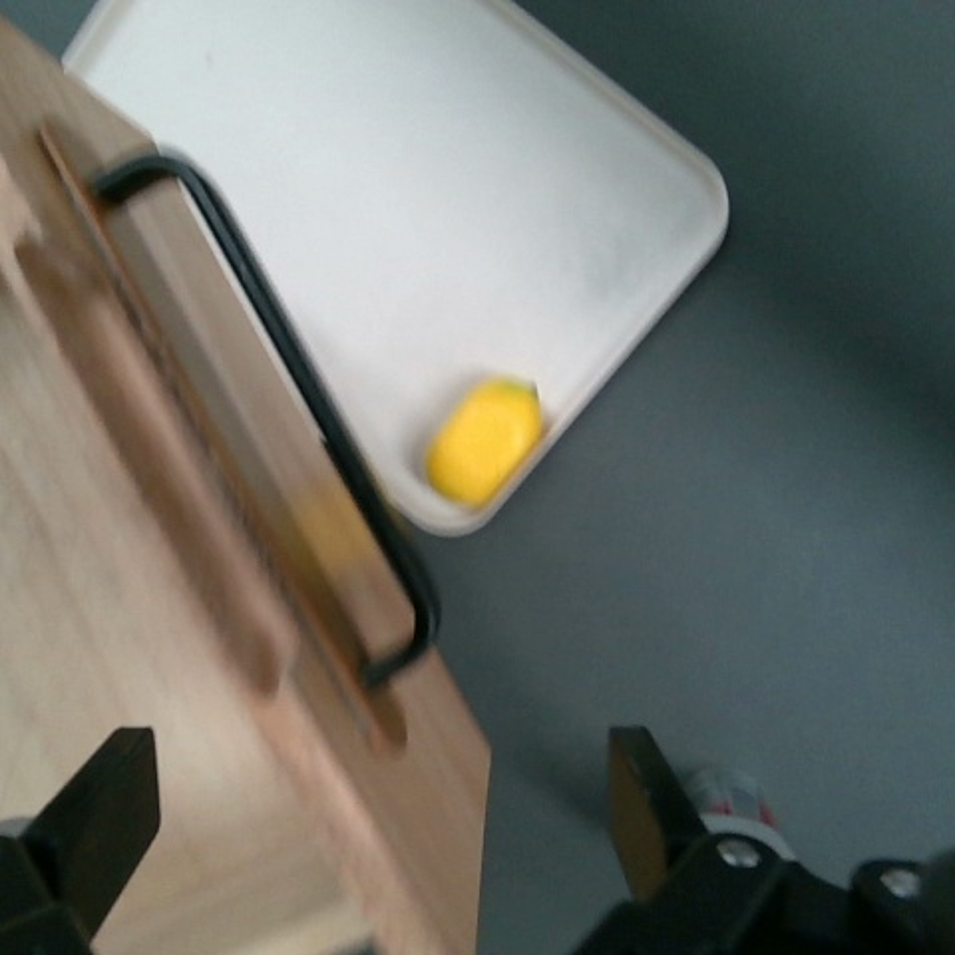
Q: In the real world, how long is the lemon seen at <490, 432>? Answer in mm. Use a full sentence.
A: Measured end to end, the lemon seen at <490, 432> is approximately 79mm.
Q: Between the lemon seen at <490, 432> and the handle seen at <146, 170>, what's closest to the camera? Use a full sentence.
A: Between the lemon seen at <490, 432> and the handle seen at <146, 170>, the one closer to the camera is the handle.
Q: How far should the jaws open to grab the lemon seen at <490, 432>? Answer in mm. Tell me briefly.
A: The lemon seen at <490, 432> is approximately 48mm in width.
